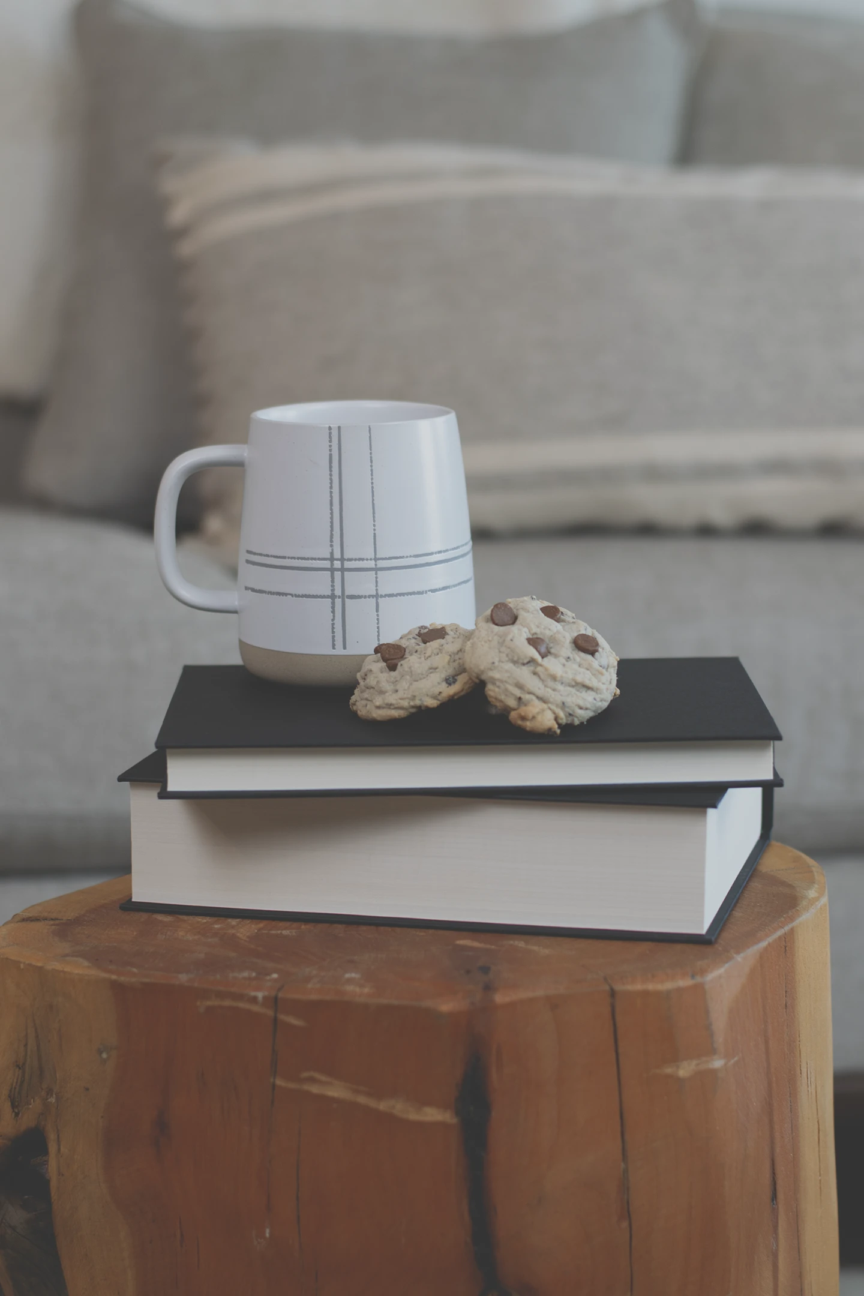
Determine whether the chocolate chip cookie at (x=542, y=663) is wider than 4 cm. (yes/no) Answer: Yes
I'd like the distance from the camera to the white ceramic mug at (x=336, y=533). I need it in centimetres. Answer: Approx. 72 cm
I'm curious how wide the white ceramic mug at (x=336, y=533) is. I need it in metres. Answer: Approx. 0.12 m
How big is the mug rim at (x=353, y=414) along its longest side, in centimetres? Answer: Approx. 8 cm
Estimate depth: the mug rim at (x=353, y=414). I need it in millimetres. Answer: Approx. 788 mm
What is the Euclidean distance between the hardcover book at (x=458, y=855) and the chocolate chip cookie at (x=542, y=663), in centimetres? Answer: Approx. 8 cm
